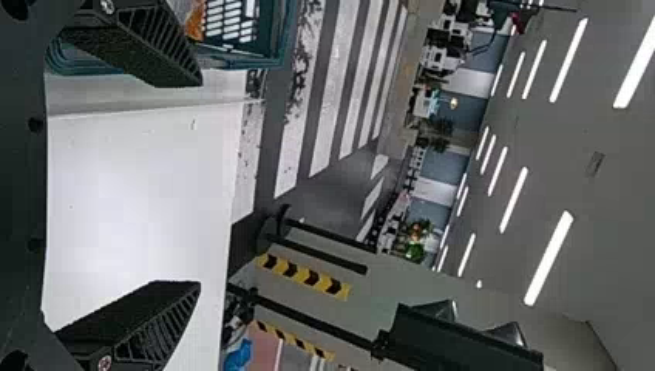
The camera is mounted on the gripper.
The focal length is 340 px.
Compute the depth of pixel x=132, y=181 in camera coordinates. 0.46 m.
Between pixel x=552, y=155 and pixel x=260, y=350, what's closest to the camera? Pixel x=260, y=350.
Give me the depth of pixel x=249, y=78. 1.98 m.
I want the depth gap: how far behind pixel x=27, y=212 is pixel x=352, y=251? 3.17 m.
